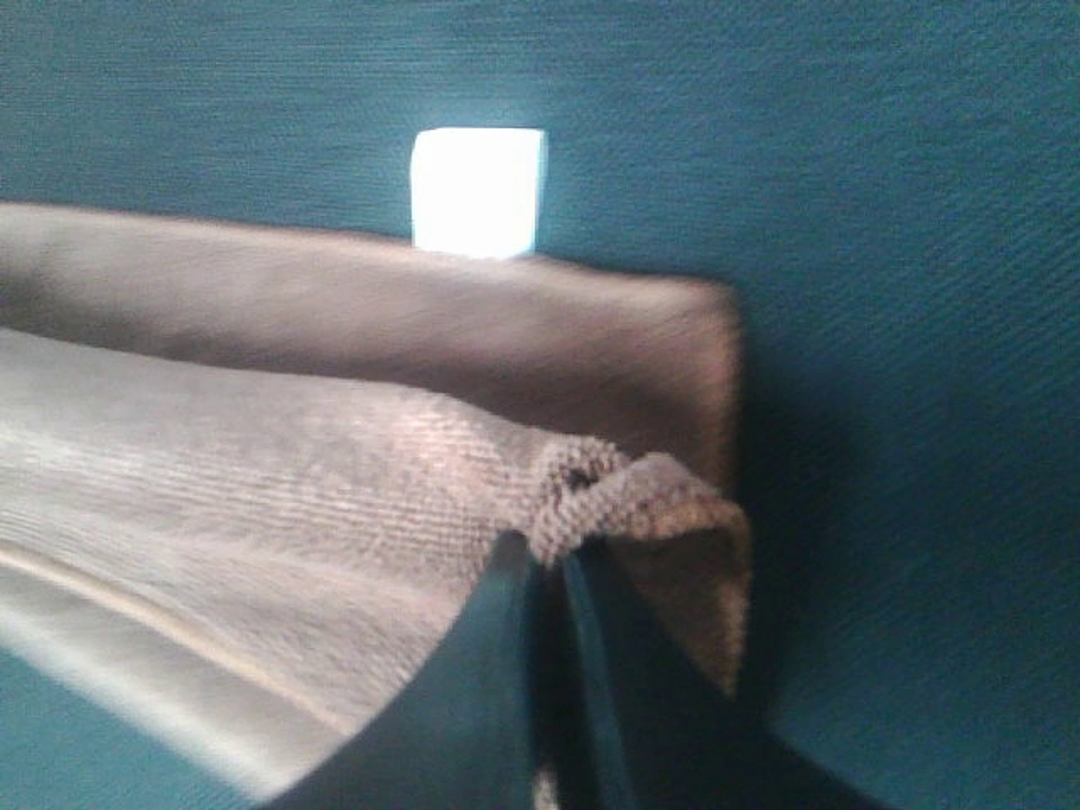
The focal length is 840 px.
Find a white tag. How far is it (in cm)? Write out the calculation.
Position in the image: (480, 189)
Opposite edges: (476, 257), (478, 129)
Size in pixels = √((478 − 476)² + (257 − 129)²) = 128 px
True size ≈ 2.2 cm
Distance from the camera = focal length × true size ÷ size in pixels = 840 × 2.2 ÷ 128 = 14.4 cm
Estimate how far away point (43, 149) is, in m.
0.197
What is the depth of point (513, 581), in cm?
9.9
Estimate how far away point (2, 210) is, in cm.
19.9
